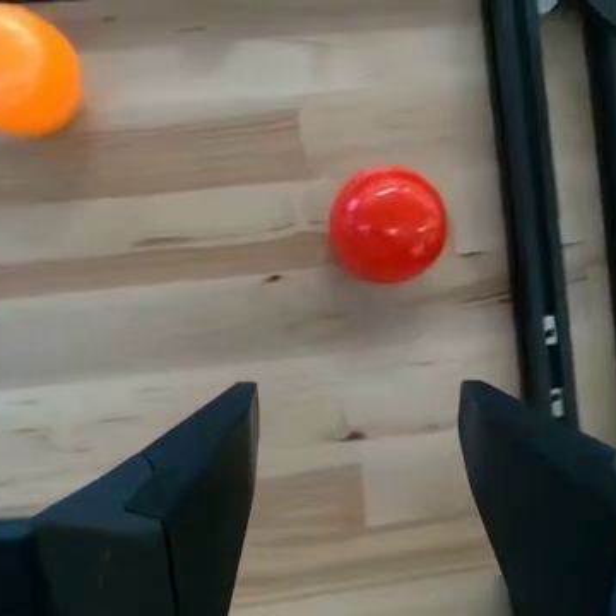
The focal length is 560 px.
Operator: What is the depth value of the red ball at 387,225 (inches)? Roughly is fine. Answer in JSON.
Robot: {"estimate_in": 10}
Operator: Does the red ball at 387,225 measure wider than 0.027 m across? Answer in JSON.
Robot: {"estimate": true}
